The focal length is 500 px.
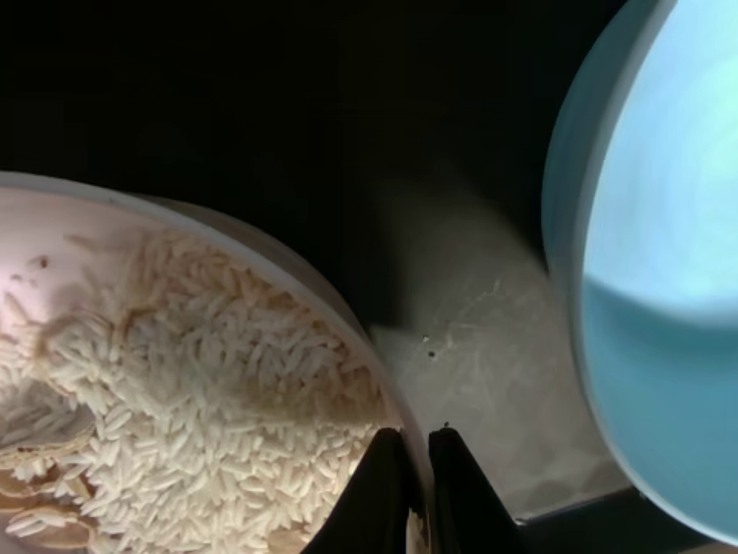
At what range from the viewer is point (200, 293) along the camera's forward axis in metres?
0.11

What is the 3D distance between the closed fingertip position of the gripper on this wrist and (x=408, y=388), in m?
0.03

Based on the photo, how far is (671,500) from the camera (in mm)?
75

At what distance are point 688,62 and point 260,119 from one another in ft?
0.28

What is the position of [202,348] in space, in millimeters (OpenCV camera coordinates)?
(-36, 16, 113)

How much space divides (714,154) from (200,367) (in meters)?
0.12

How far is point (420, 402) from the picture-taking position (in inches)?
4.82

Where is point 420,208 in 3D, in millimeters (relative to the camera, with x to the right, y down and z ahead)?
(11, -14, 105)

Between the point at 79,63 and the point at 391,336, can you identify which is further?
the point at 391,336

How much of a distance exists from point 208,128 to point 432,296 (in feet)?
0.19

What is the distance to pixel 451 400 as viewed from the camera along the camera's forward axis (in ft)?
0.40

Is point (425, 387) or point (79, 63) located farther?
point (425, 387)

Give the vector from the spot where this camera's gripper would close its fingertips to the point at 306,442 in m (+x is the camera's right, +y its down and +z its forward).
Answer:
(-0.022, 0.004, 0.022)

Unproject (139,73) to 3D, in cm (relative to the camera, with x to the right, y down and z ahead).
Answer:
(-4.2, -3.7, 9.5)

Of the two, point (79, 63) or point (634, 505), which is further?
point (634, 505)

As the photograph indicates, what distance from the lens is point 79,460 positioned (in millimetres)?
120

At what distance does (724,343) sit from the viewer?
0.367 feet

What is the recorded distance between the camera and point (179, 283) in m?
0.11

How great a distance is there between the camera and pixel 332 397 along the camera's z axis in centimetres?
11.4

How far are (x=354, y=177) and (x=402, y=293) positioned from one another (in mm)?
28

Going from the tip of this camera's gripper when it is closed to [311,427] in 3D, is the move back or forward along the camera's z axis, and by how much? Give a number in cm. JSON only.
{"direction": "forward", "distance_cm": 2.1}

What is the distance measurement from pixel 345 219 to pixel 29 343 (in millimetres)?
75

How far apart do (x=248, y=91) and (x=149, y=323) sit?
0.177ft

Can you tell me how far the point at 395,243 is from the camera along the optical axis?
4.25 inches

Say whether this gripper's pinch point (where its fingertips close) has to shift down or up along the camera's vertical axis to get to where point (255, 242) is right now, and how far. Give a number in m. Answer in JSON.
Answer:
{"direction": "up", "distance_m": 0.041}
